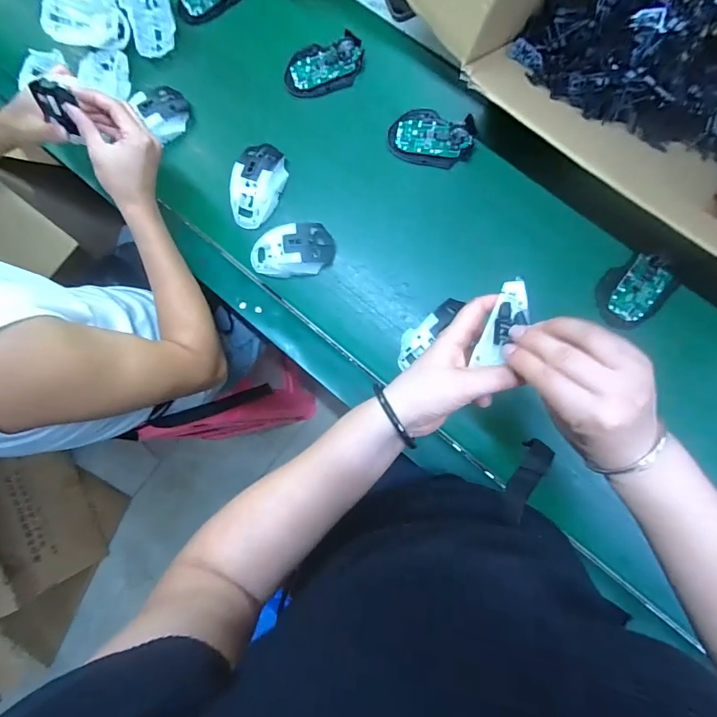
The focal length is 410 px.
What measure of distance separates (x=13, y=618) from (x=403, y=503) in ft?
4.373

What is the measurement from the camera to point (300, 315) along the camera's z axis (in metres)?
0.575

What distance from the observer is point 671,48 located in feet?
1.451

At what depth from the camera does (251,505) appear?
320 mm

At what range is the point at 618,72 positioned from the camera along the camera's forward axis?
45.2cm

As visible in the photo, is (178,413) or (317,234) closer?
(317,234)

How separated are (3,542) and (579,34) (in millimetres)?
1516

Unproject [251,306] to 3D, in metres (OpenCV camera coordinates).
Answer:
(-0.152, -0.074, 0.585)

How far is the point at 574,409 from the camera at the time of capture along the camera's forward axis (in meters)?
0.259

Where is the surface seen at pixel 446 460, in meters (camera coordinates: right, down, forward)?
(0.116, 0.134, 0.542)

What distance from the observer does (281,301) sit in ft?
1.887

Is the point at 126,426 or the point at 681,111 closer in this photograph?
the point at 681,111

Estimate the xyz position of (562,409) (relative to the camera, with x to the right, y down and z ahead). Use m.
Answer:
(0.132, 0.033, 0.265)

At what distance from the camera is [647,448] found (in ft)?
0.915

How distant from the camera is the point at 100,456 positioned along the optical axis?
4.702 ft

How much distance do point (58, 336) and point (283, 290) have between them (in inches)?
10.66

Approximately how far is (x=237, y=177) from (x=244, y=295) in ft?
0.524

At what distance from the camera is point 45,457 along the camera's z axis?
1.349 metres

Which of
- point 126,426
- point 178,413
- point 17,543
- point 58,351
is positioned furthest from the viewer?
point 17,543

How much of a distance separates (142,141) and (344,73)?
29.8 centimetres

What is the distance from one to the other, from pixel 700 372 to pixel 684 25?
38.7cm

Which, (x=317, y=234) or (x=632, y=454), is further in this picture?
(x=317, y=234)

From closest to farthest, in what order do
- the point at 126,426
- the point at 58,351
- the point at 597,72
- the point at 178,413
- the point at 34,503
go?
the point at 58,351 < the point at 597,72 < the point at 126,426 < the point at 178,413 < the point at 34,503
